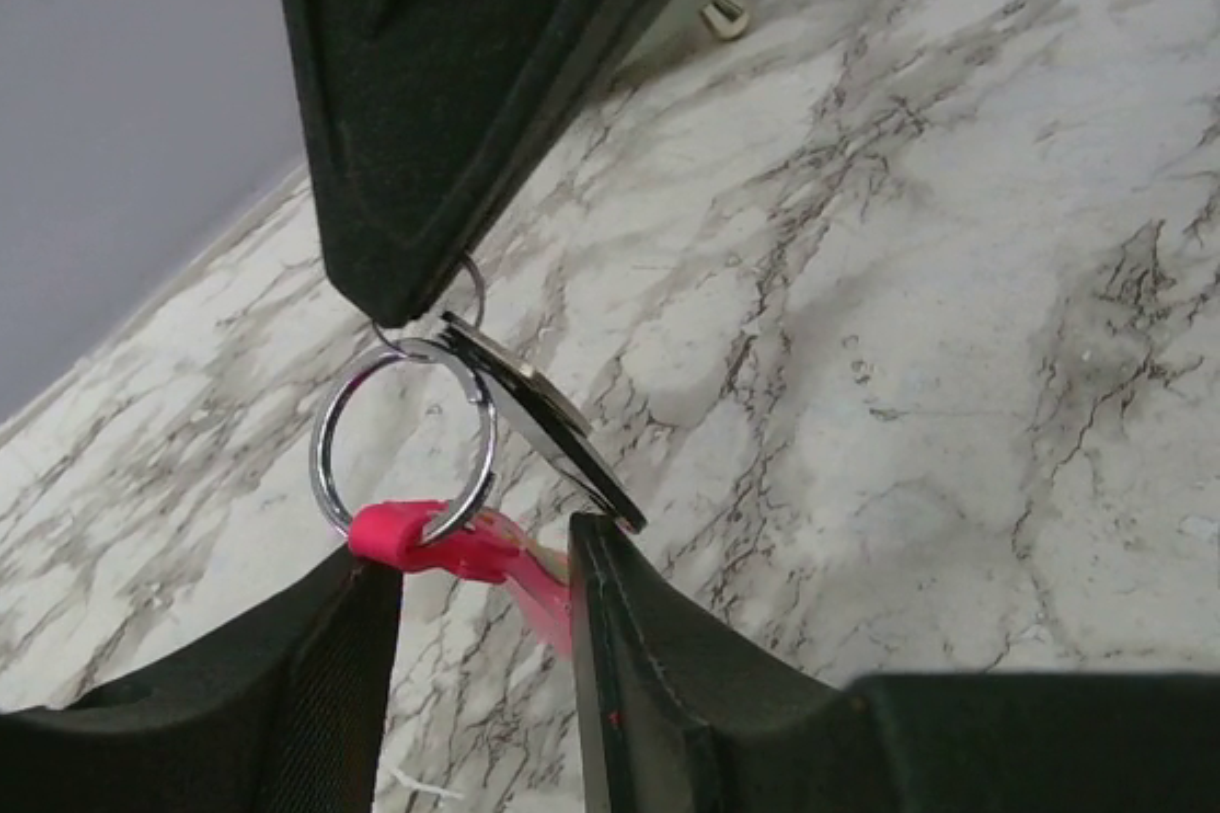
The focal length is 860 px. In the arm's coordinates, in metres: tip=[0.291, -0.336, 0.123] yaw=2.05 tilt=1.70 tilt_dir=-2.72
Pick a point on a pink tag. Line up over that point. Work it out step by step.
Pink tag: at (491, 553)
Where the gripper would land: (485, 534)
Error right in the picture ≈ 0.002 m
Error up in the picture ≈ -0.007 m
Picture right, in the arm's axes = (cos(yaw), sin(yaw)) = (cos(2.05), sin(2.05)) = (-0.461, 0.887)
Picture up, in the arm's axes = (-sin(yaw), cos(yaw)) = (-0.887, -0.461)
Move = error right * picture right + error up * picture up = 0.002 * (-0.461, 0.887) + (-0.007) * (-0.887, -0.461) = (0.005, 0.005) m
Goal = tip + move = (0.291, -0.336) + (0.005, 0.005) = (0.296, -0.331) m
Distance to move = sqrt(0.005^2 + 0.005^2) = 0.007 m
Lined up before moving (within 0.02 m)? 0.007 < 0.02, so yes
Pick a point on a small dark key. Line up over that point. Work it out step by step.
Small dark key: at (531, 404)
Where the gripper would land: (485, 534)
Error right in the picture ≈ 0.018 m
Error up in the picture ≈ 0.001 m
Picture right, in the arm's axes = (cos(yaw), sin(yaw)) = (cos(2.05), sin(2.05)) = (-0.461, 0.887)
Picture up, in the arm's axes = (-sin(yaw), cos(yaw)) = (-0.887, -0.461)
Move = error right * picture right + error up * picture up = 0.018 * (-0.461, 0.887) + 0.001 * (-0.887, -0.461) = (-0.009, 0.016) m
Goal = tip + move = (0.291, -0.336) + (-0.009, 0.016) = (0.282, -0.320) m
Distance to move = sqrt((-0.009)^2 + 0.016^2) = 0.018 m
Lined up before moving (within 0.02 m)? 0.018 < 0.02, so yes
